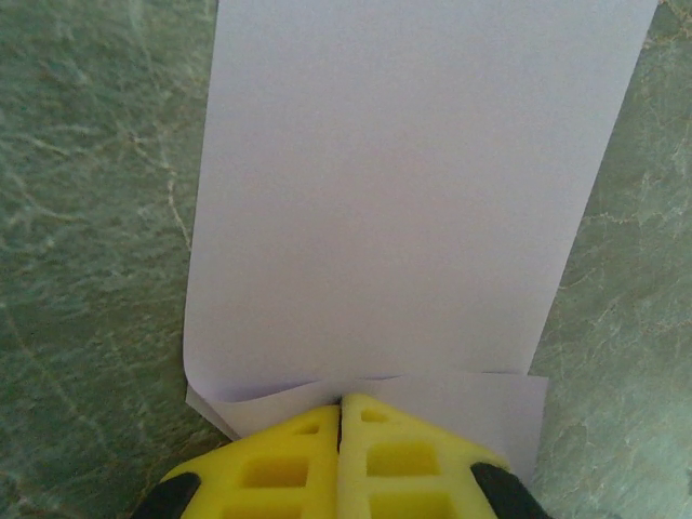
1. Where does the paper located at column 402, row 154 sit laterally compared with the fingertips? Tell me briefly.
Estimate: 0.4 inches to the right.
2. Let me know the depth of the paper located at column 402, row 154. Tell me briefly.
Approximately 3.3 inches.
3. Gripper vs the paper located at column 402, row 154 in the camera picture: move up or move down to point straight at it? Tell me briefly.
The gripper should go up.
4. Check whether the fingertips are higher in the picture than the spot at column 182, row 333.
No.
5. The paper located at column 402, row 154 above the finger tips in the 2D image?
Yes.
